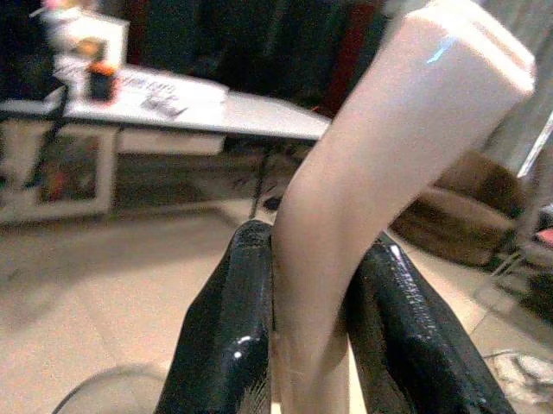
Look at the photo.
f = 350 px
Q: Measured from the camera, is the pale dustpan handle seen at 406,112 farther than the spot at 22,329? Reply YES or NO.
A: NO
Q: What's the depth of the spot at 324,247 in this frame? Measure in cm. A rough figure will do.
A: 7 cm
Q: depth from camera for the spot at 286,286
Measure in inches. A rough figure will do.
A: 3 in
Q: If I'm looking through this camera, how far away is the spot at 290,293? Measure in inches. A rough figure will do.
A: 3 in
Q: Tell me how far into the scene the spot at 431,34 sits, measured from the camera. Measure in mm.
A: 60 mm
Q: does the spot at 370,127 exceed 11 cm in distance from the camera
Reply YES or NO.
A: NO
